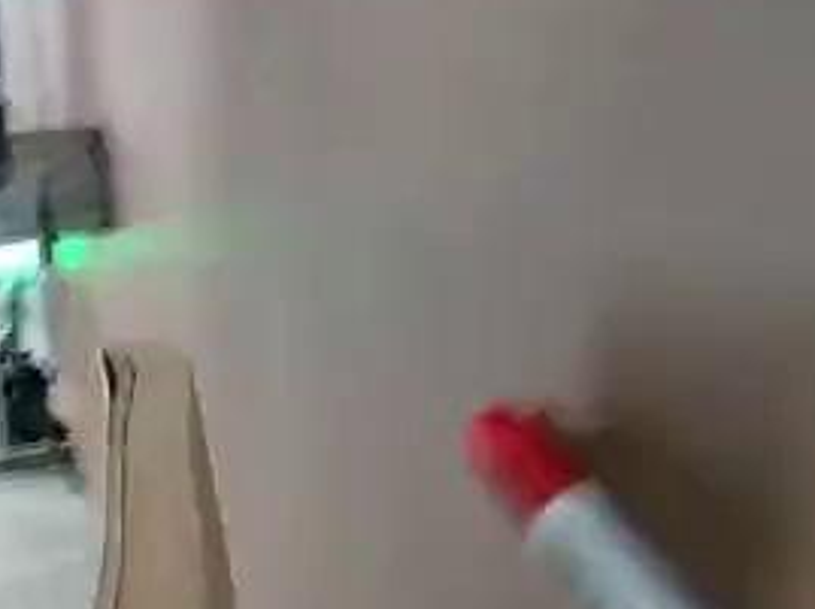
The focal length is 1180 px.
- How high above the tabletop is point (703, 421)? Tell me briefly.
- Its height is 0.0 cm.
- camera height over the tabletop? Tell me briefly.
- It's 11.4 cm up.
